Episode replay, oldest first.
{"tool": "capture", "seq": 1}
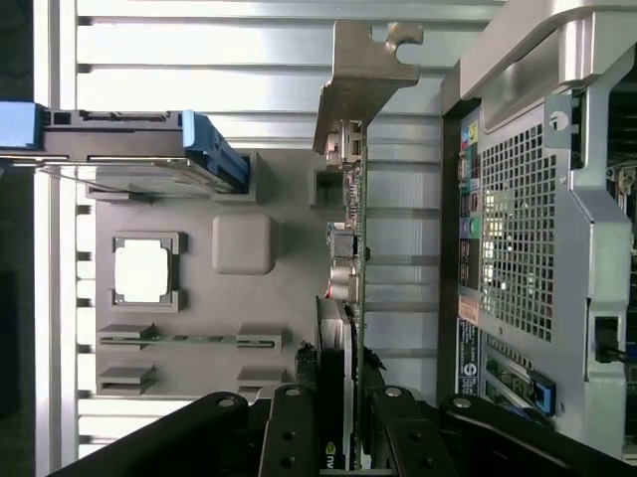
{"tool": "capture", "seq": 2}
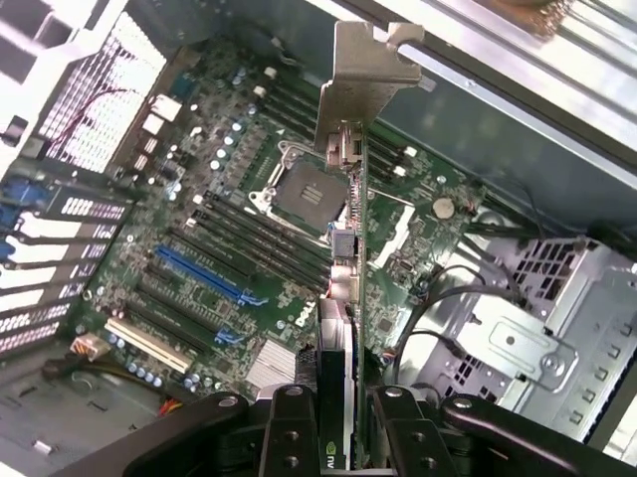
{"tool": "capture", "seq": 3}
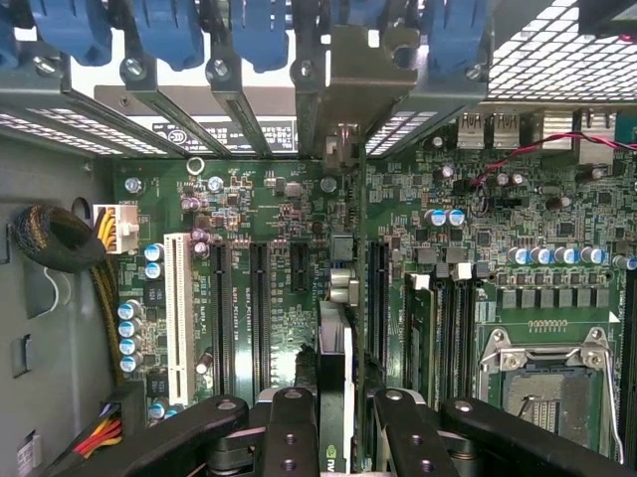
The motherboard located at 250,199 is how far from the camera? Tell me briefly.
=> About 203 mm from the camera.
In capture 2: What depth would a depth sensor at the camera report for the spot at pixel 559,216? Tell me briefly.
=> Depth: 347 mm.
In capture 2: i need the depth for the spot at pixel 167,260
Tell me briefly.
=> The camera is 372 mm from the spot at pixel 167,260.
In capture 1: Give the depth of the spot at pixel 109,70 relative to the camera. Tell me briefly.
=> Depth: 333 mm.
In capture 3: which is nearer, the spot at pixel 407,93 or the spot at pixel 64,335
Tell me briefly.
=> Going with the spot at pixel 407,93.
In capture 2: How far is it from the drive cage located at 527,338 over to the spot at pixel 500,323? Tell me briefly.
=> It's about 24 mm.
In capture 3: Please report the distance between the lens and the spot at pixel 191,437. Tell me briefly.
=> The camera is 83 mm from the spot at pixel 191,437.
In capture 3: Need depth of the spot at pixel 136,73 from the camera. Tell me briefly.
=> 91 mm or so.
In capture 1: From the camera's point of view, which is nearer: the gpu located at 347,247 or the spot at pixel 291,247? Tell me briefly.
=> That would be the gpu located at 347,247.
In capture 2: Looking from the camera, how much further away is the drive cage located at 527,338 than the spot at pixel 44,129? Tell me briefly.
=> Roughly 51 mm.
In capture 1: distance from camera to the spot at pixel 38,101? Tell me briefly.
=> Depth: 329 mm.
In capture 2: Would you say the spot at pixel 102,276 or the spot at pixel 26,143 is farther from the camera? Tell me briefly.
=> The farther one is the spot at pixel 102,276.
